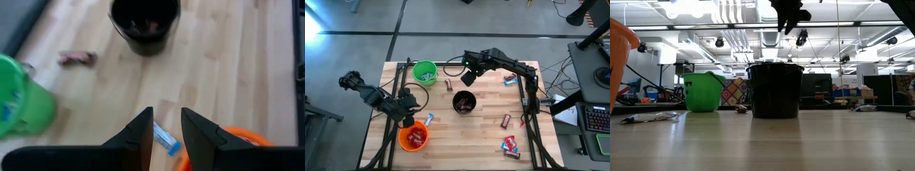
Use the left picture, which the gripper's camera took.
Q: Identify the one closer to the camera: the surface at [102, 66] or the blue-and-white candy at [163, 138].
A. the surface at [102, 66]
B. the blue-and-white candy at [163, 138]
A: B.
Q: the depth at the surface at [154, 70]?
A. 40.0 centimeters
B. 19.2 centimeters
A: A.
Q: At what distance from the camera does the surface at [207, 95] appear?
A. 37.7 centimeters
B. 18.9 centimeters
A: A.
Q: What's the depth of the surface at [178, 72] in this frame?
A. 27.7 centimeters
B. 57.2 centimeters
C. 82.3 centimeters
D. 39.8 centimeters
A: D.
Q: How far apart, point to point, are the blue-and-white candy at [163, 138] and the surface at [178, 72]?
A. 36.2 centimeters
B. 7.8 centimeters
C. 77.9 centimeters
D. 16.8 centimeters
A: D.
Q: Measure the surface at [228, 92] to the surface at [207, 95], straight line.
A. 5.3 centimeters
B. 9.3 centimeters
A: A.
Q: the depth at the surface at [228, 92]?
A. 37.9 centimeters
B. 93.5 centimeters
C. 59.5 centimeters
D. 146.9 centimeters
A: A.
